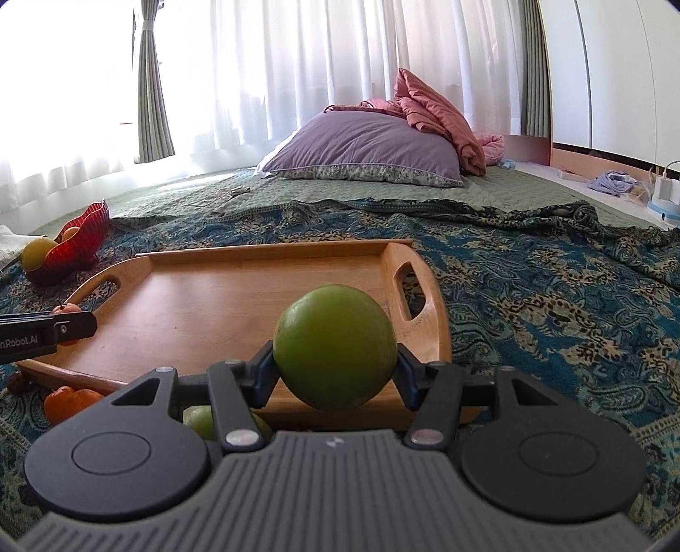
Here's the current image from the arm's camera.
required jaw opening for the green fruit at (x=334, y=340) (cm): 4.5
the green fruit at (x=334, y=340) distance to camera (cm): 10.5
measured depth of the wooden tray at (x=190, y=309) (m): 0.283
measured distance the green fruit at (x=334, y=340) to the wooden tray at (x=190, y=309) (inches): 8.9
